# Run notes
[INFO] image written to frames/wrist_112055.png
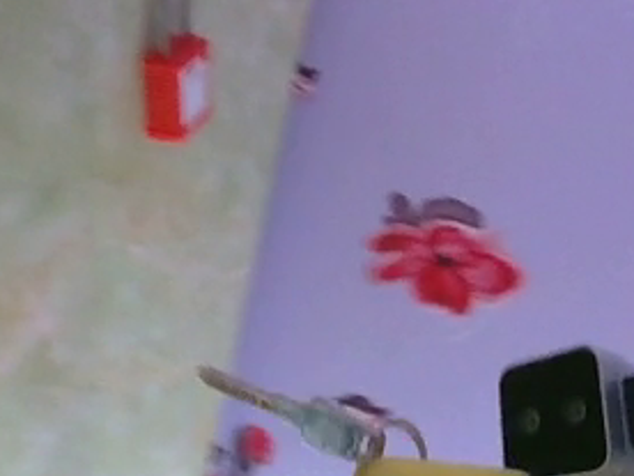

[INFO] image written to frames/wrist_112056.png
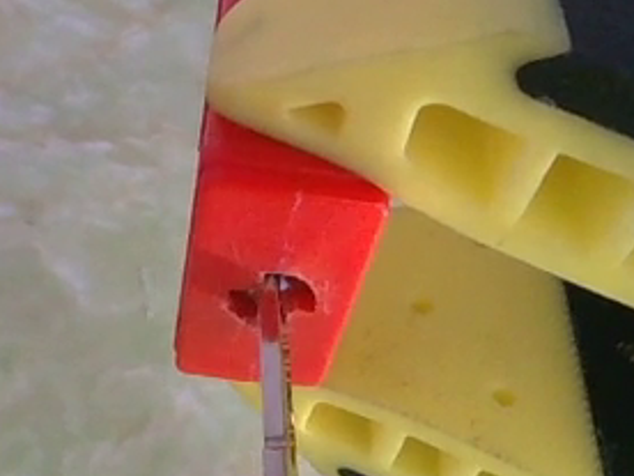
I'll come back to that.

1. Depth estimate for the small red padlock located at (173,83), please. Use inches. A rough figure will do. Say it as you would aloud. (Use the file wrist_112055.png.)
seventeen inches
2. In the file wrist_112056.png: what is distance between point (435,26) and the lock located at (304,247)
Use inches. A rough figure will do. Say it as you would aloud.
one inch
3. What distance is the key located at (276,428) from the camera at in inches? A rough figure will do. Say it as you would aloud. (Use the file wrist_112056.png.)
four inches
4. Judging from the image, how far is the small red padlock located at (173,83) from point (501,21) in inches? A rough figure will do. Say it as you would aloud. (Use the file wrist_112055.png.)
thirteen inches
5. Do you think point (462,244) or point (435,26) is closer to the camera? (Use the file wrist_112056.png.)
point (435,26)
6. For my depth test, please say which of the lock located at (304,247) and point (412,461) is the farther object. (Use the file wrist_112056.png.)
point (412,461)
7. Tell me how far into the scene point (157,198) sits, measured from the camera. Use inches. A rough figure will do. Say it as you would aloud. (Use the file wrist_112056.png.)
nineteen inches
